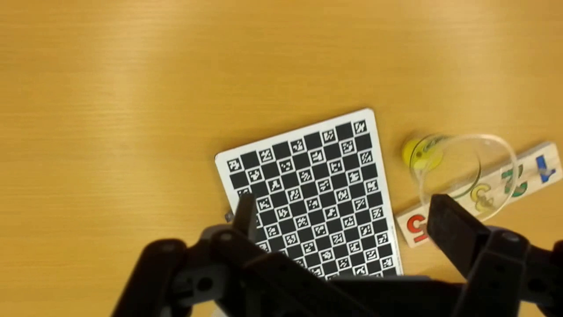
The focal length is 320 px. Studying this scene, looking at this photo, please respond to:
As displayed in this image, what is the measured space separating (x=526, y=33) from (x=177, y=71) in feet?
1.33

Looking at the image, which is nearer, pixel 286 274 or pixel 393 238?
pixel 286 274

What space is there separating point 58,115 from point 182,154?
6.00 inches

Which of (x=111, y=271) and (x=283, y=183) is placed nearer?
(x=283, y=183)

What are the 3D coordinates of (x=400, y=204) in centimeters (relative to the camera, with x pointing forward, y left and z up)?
(43.6, -15.9, -5.9)

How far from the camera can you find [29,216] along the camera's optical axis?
0.43 metres

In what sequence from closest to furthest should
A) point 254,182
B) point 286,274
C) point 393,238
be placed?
point 286,274
point 254,182
point 393,238

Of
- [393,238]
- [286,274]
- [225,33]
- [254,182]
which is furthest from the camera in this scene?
[393,238]

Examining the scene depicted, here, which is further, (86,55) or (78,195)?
(78,195)

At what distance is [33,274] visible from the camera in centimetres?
45.3

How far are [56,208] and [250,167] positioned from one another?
26.5cm

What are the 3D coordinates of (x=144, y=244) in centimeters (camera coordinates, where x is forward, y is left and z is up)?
(44.4, 19.1, -11.6)

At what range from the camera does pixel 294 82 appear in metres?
0.38

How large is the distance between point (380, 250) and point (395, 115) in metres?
0.19

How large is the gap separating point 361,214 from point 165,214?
0.26 m

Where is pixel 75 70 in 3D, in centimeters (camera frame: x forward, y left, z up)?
(37.4, 24.0, 10.4)

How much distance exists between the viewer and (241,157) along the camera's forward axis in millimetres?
391

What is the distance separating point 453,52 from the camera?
0.38m

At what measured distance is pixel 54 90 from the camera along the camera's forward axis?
1.246ft

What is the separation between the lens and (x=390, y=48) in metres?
0.38

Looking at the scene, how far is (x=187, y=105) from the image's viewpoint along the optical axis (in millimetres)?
388

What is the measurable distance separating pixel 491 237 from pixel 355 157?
11.41 inches

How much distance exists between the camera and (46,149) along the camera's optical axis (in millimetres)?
401
